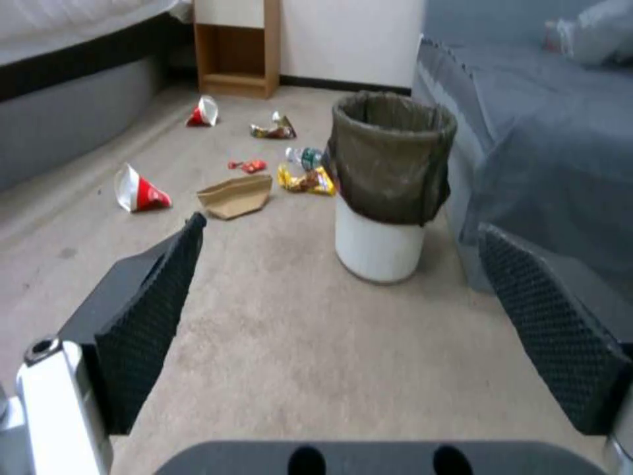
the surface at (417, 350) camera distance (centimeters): 55.8
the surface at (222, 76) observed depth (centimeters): 169.9
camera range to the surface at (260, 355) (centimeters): 53.1
